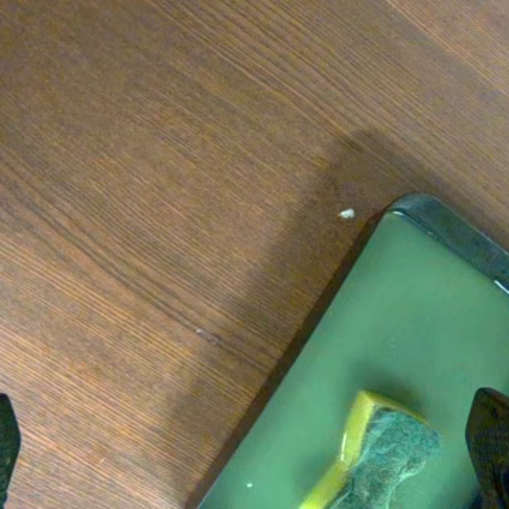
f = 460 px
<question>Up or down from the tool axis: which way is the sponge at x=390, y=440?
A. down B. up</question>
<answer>A</answer>
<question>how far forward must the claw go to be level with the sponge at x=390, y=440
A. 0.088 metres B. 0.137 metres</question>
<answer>B</answer>
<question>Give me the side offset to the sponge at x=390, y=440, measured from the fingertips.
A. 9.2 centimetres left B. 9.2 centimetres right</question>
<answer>B</answer>
